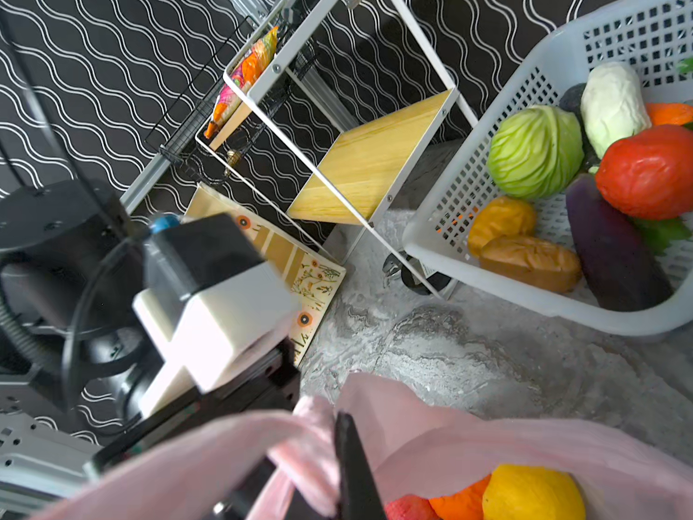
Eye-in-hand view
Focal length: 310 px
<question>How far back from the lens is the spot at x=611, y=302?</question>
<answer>approximately 0.262 m</answer>
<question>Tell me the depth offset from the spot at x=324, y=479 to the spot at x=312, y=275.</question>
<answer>approximately 0.537 m</answer>
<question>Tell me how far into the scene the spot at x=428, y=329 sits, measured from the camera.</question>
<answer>approximately 0.426 m</answer>
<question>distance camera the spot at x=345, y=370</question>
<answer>approximately 0.490 m</answer>
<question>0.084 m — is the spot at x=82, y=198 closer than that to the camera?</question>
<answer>no</answer>
